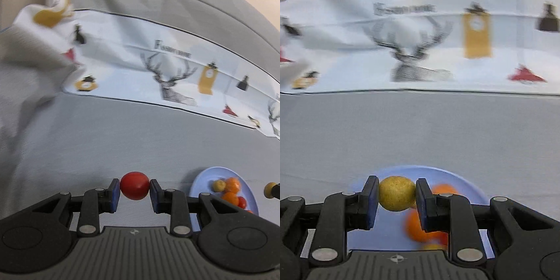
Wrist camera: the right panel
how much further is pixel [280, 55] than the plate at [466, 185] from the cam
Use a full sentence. Depth-wise, pixel [280, 55] exceeds the plate at [466, 185] by 158 mm.
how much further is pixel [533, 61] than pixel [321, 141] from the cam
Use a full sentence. Depth-wise, pixel [533, 61] exceeds pixel [321, 141] by 106 mm.
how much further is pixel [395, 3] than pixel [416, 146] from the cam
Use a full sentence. Depth-wise, pixel [395, 3] exceeds pixel [416, 146] by 104 mm.
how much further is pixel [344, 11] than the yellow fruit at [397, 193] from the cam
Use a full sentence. Depth-wise, pixel [344, 11] exceeds the yellow fruit at [397, 193] by 361 mm.
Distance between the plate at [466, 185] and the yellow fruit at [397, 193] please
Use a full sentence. The actual distance between the plate at [466, 185] and the yellow fruit at [397, 193] is close to 189 mm.
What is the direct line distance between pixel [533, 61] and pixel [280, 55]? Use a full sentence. A string stretched from pixel [533, 61] to pixel [280, 55] would measure 573 mm.
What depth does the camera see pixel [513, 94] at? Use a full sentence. Looking through the camera, pixel [513, 94] is about 443 mm away.
